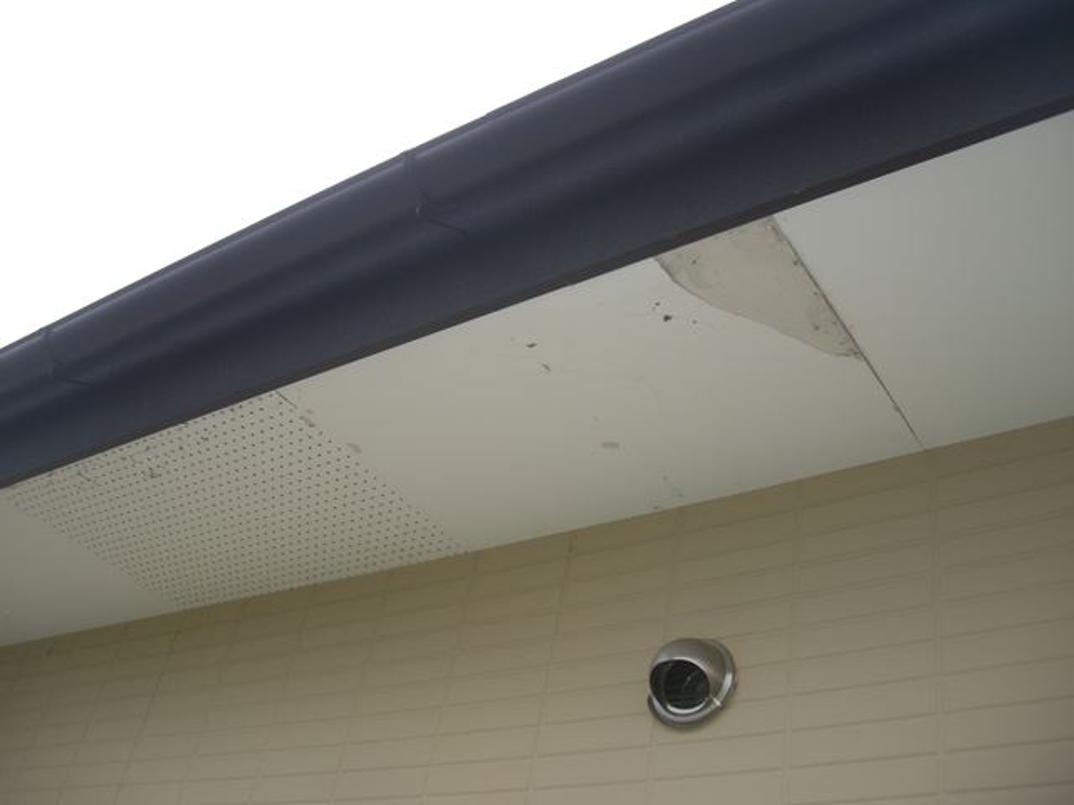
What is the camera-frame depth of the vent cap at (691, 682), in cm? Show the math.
Opposite edges: (691, 637), (691, 726)
Actual span parallel to the image plane ≈ 13.9 cm
Span in the image = 726 - 637 = 89 px
Focal length ≈ 1180 px
Depth = focal length · actual span / span in the image = 1180 · 13.9 / 89 = 184.3 cm
